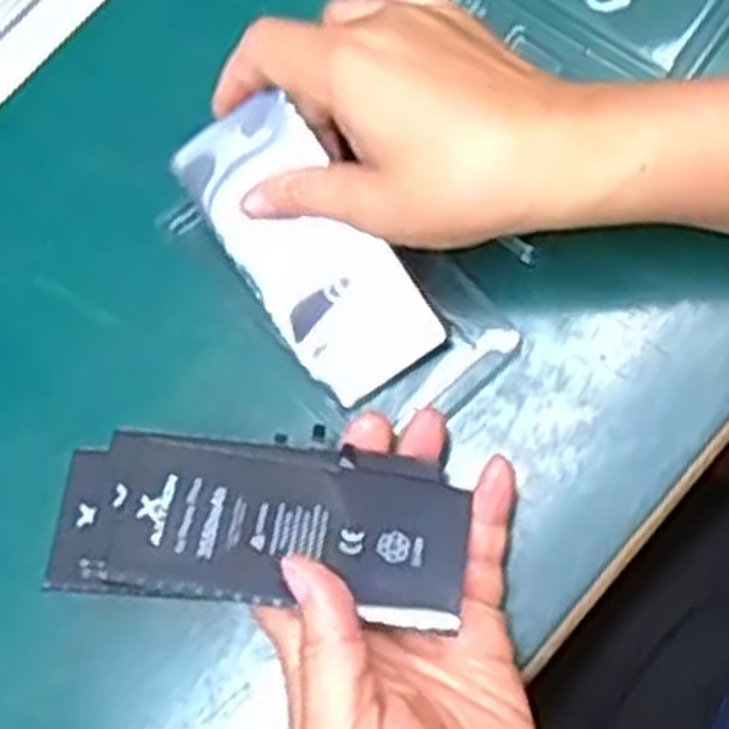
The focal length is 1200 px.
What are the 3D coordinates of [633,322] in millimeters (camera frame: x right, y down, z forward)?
(98, -15, 431)

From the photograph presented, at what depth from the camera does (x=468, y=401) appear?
1.420ft

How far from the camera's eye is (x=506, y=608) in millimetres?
421

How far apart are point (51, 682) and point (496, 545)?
0.548 ft

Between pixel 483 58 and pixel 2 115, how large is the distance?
21.1cm

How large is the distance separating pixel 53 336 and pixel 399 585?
170 millimetres

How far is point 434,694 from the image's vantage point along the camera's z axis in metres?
0.38

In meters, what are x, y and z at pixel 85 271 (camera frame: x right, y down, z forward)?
(-0.106, -0.036, 0.458)

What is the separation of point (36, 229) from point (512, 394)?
19.2 centimetres

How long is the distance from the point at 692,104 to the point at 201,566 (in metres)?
0.21

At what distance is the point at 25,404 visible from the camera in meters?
0.46

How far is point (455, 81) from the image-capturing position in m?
0.37

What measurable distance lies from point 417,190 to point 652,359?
0.375 ft

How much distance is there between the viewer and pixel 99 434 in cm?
45.3

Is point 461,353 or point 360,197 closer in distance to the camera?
point 360,197

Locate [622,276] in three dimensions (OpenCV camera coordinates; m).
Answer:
(0.095, -0.032, 0.433)

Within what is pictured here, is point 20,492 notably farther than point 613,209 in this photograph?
Yes

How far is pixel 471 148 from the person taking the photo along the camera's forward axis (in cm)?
36.7

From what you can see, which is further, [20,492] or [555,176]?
[20,492]

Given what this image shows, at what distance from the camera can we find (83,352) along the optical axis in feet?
1.50

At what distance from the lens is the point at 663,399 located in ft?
1.39
